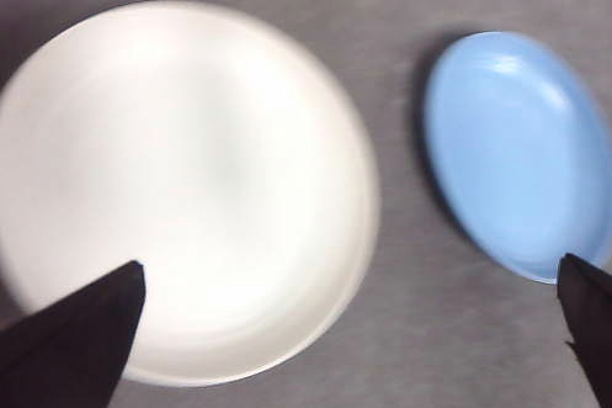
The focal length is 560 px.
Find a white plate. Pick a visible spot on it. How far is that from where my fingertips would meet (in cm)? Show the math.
Where the fingertips would meet: pixel (358, 273), depth ≈ 12.3 cm
White plate: pixel (179, 189), depth ≈ 30.8 cm
Ahead = object depth − fingertip depth = 30.8 − 12.3 = 18.5 cm
Right of the fingertips ≈ -9.7 cm
Down from the fingertips ≈ -0.2 cm
Distance = √(ahead² + right² + down²) = √(18.5² + (-9.7)² + (-0.2)²) = 20.9 cm
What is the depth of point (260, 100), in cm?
35.0
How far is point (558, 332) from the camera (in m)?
0.42
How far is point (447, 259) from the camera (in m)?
0.39
